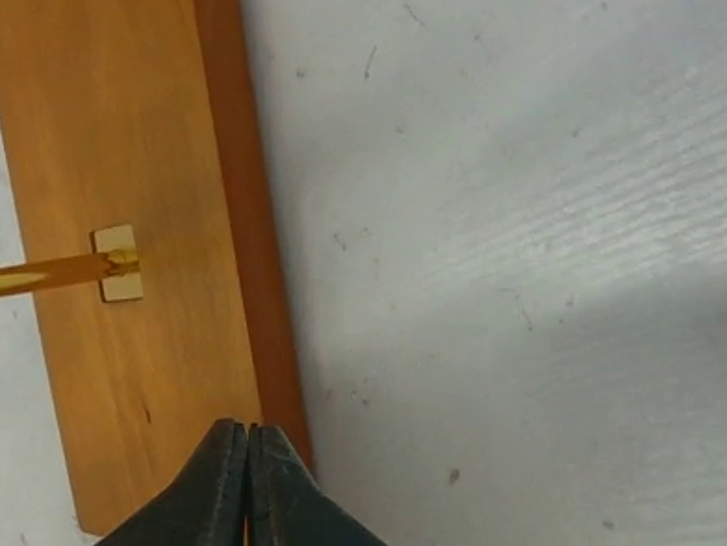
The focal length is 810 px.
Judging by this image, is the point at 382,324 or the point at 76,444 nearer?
the point at 382,324

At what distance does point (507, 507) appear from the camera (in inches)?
8.52

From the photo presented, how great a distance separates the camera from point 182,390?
0.262m

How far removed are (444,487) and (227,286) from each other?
0.086 m

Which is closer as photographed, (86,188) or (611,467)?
(611,467)

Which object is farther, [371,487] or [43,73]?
[43,73]

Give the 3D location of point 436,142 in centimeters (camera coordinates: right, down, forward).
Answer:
(1.8, -3.3, 21.5)

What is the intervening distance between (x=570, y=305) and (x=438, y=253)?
38mm

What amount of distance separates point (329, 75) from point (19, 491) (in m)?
0.278

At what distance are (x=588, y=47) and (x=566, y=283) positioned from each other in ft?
0.174

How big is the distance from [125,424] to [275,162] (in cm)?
11.2

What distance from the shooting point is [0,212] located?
0.353 metres

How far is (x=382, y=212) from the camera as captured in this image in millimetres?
228

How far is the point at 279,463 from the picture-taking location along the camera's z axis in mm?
115

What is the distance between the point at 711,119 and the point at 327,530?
12.9cm

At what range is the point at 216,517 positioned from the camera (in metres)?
0.092

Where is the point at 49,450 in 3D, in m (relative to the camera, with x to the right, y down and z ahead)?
(-0.148, 0.083, 0.360)

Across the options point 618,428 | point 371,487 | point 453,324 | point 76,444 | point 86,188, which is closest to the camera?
point 618,428

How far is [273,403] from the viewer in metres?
0.244

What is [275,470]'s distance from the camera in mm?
111

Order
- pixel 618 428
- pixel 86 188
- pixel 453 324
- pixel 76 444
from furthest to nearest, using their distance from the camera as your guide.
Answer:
pixel 76 444 > pixel 86 188 > pixel 453 324 > pixel 618 428

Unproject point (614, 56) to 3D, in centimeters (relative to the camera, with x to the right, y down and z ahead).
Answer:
(5.4, -4.6, 18.6)

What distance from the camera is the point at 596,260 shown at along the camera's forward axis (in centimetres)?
19.4
